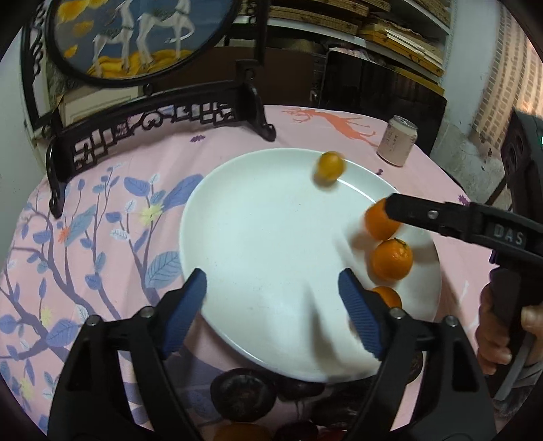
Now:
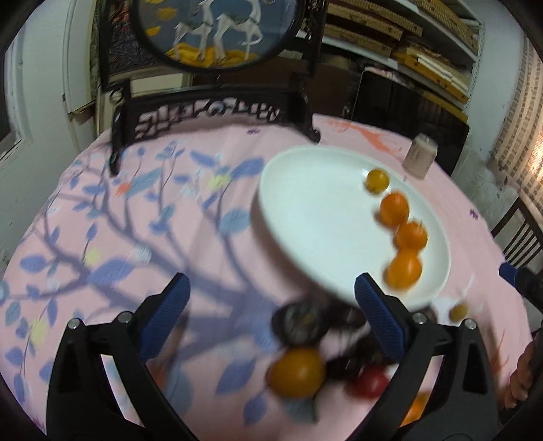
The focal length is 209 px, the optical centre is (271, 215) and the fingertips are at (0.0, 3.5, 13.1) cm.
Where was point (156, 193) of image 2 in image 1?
[91, 237]
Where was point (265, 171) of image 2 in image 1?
[193, 195]
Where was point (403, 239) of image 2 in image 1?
[381, 265]
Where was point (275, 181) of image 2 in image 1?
[212, 204]
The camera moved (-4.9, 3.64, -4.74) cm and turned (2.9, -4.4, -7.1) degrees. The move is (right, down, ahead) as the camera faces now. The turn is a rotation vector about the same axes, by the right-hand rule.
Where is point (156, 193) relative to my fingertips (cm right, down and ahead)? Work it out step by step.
Match in image 1: (91, 237)
Lens distortion: too large to triangulate
Depth ≈ 23.0 cm
Right of the camera ≈ -14.2 cm
Down from the camera ≈ -2.7 cm
Offset = (right, down, depth) − fingertips = (-14.2, -2.7, 23.0) − (0.0, 3.5, 13.1) = (-14.2, -6.2, 9.9) cm
If I closed now, would that point be between the fingertips? no
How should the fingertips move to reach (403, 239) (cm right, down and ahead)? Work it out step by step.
Match in image 1: (381, 265)
Lens distortion: significant, but it mostly cancels in the depth
Without the rotation = (381, 265) rotated by (-2.9, 4.4, 7.1) degrees = (396, 294)
Disparity in y = 294 − 239 = 55 px
Pixels from centre = 294 − 215 = 79 px
Depth = (focal length × move down − pixels from centre × move ahead) / disparity = (209 × 3.64 − 79 × (-4.74)) / 55 = (760.76 − (-374.46)) / 55 = 1135.22 / 55 = 20.6 cm
Right of the camera ≈ 15.3 cm
Down from the camera ≈ 2.8 cm
Offset = (right, down, depth) − fingertips = (15.3, 2.8, 20.6) − (0.0, 3.5, 13.1) = (15.3, -0.7, 7.5) cm
If I closed now, would that point be between the fingertips? no
